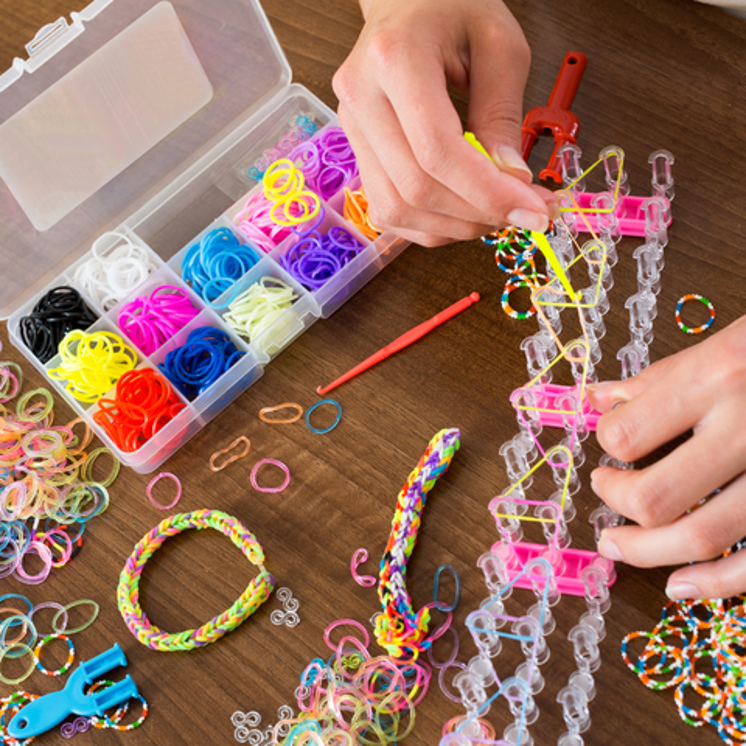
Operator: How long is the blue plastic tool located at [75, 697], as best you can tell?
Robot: 5.7 centimeters
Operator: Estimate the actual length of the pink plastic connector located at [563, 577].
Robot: 5.0 centimeters
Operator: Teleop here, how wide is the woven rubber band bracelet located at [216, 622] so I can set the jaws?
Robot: 6.5 centimeters
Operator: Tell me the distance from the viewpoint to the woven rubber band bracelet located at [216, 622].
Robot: 51.4 centimeters
